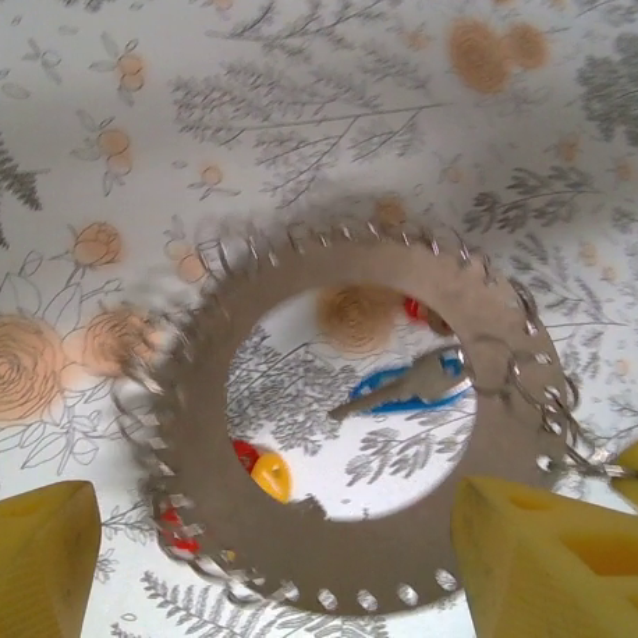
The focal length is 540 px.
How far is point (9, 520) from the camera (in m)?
0.077
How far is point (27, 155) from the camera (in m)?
0.211
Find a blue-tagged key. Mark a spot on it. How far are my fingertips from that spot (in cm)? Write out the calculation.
Where the fingertips would meet: pixel (275, 503), depth ≈ 9.4 cm
Blue-tagged key: pixel (382, 394), depth ≈ 23.6 cm
Forward = object depth - fingertip depth = 23.6 - 9.4 = 14.2 cm
Right of the fingertips ≈ 4.9 cm
Down from the fingertips ≈ 0.5 cm
Distance = sqrt(forward^2 + right^2 + down^2) = sqrt(14.2^2 + 4.9^2 + 0.5^2) = 15.0 cm
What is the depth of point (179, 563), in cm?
20.6
